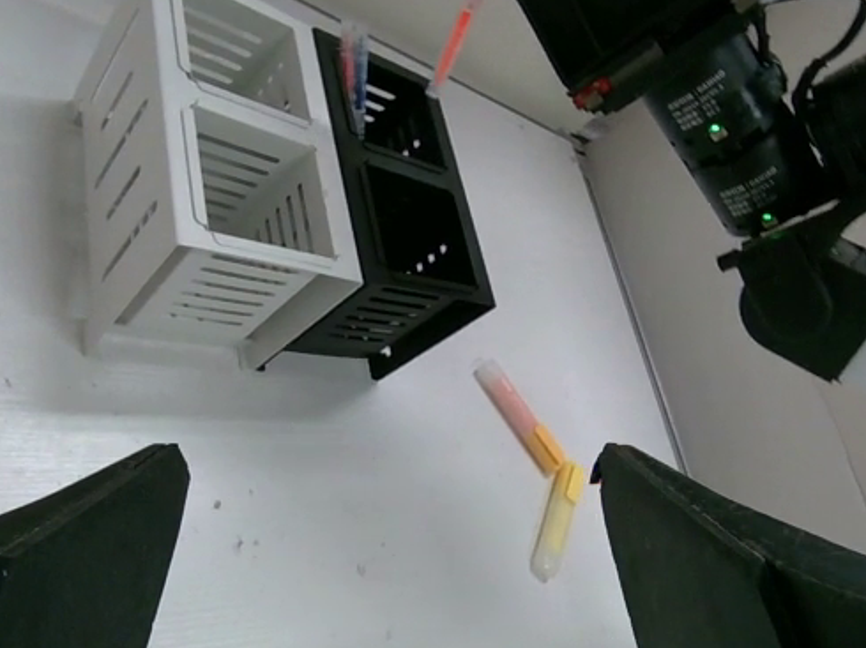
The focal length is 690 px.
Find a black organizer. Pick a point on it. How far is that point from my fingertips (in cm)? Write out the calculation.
Where the fingertips would meet: pixel (391, 458), depth ≈ 14.9 cm
Black organizer: pixel (426, 288), depth ≈ 41.6 cm
Forward = object depth - fingertip depth = 41.6 - 14.9 = 26.7 cm
Right of the fingertips ≈ 1.1 cm
Down from the fingertips ≈ -7.3 cm
Straight-line distance = √(forward² + right² + down²) = √(26.7² + 1.1² + (-7.3)²) = 27.7 cm
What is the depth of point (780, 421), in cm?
79.4
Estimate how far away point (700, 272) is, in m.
0.881
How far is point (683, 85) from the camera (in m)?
0.333
